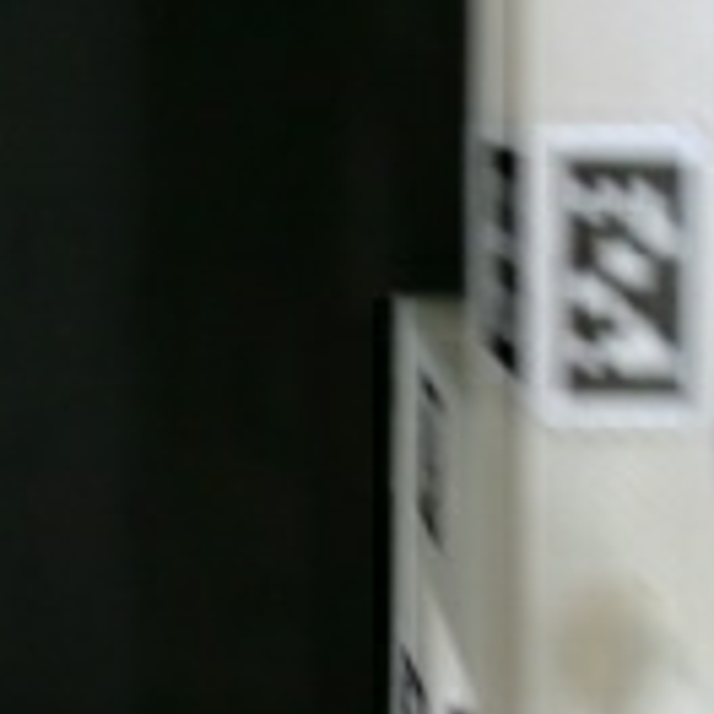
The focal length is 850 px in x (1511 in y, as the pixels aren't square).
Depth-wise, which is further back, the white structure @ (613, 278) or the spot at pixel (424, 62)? spot at pixel (424, 62)
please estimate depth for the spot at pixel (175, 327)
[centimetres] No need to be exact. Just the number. 22
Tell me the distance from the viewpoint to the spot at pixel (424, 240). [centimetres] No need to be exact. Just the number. 23
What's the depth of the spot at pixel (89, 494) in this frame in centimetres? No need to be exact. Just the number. 22
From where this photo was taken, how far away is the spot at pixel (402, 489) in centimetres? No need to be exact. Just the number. 23
